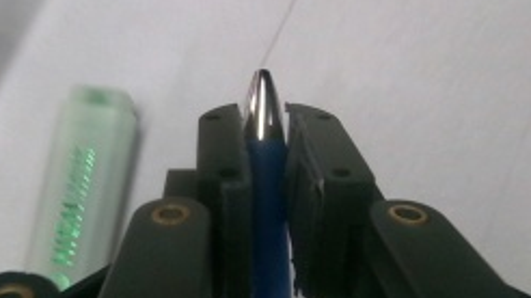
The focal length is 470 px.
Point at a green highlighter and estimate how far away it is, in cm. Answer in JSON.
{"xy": [83, 195], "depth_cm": 14.6}
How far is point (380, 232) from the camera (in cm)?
7.2
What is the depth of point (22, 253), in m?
0.158
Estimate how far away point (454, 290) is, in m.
0.061
